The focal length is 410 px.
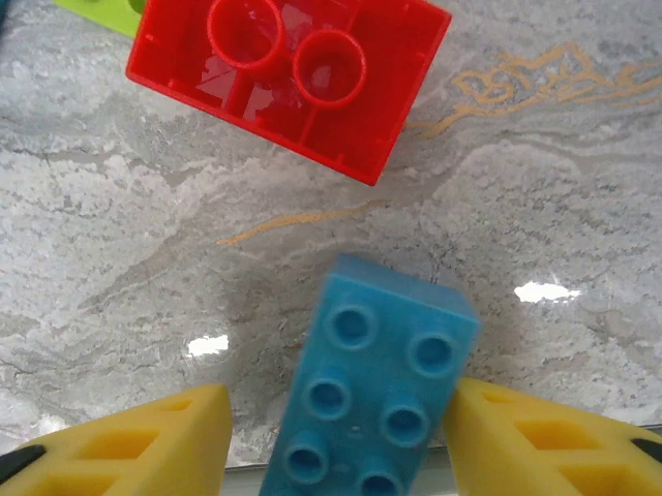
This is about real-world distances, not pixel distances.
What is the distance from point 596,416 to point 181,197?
99 mm

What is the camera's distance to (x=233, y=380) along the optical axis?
0.109m

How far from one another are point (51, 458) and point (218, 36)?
0.073m

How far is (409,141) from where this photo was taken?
9.1cm

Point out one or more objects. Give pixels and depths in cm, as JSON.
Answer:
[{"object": "upturned red lego", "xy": [290, 72], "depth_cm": 7.6}, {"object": "studs-up blue lego", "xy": [378, 382], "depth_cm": 8.1}]

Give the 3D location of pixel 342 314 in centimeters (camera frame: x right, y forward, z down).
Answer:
(0.2, 7.9, 1.3)

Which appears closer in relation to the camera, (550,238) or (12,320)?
(550,238)

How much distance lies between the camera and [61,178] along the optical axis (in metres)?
0.104

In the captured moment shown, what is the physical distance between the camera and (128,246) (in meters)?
0.105

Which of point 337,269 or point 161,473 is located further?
point 337,269

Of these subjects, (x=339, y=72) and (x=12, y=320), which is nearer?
(x=339, y=72)

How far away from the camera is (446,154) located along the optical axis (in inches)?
3.58

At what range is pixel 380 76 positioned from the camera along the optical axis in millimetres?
73

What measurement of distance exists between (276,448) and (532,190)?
0.081 m

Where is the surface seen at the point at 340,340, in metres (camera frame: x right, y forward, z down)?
(0.002, 0.078, 0.018)

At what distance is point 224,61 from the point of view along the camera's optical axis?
0.226 feet

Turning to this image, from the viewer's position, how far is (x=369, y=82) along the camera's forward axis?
2.89 inches
